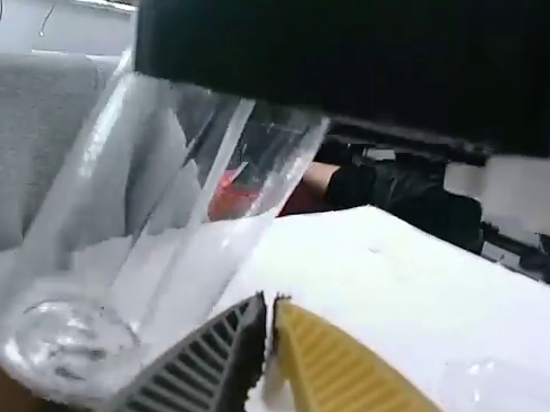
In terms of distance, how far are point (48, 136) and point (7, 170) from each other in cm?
4.5

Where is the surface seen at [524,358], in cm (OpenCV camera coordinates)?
(19.9, 12.2, 40.1)

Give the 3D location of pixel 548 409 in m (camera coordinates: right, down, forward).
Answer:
(0.191, 0.142, 0.349)

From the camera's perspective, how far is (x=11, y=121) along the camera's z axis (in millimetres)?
456

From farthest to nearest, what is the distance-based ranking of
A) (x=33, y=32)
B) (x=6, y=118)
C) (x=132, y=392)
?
1. (x=33, y=32)
2. (x=6, y=118)
3. (x=132, y=392)

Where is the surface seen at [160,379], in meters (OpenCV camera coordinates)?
(-0.021, 0.032, 0.095)

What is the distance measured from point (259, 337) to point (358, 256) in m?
0.435

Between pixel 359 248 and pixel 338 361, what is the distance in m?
0.467

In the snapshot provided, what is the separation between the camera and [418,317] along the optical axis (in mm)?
441

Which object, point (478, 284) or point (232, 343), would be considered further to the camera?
point (478, 284)

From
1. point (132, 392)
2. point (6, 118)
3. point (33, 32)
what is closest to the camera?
point (132, 392)

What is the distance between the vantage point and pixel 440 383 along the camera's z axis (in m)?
0.363

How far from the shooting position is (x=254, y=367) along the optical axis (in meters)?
0.113

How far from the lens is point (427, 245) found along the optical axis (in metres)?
0.592

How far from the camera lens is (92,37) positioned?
7.251 feet

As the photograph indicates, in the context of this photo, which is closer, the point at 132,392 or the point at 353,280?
the point at 132,392

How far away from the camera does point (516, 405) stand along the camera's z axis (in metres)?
0.349

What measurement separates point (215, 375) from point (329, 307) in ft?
1.168

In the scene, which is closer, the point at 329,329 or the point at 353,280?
the point at 329,329

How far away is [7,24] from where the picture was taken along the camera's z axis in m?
2.030

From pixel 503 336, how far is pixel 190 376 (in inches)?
15.65

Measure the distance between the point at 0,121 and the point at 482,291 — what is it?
46.9 cm

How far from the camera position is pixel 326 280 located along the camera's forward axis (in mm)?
490
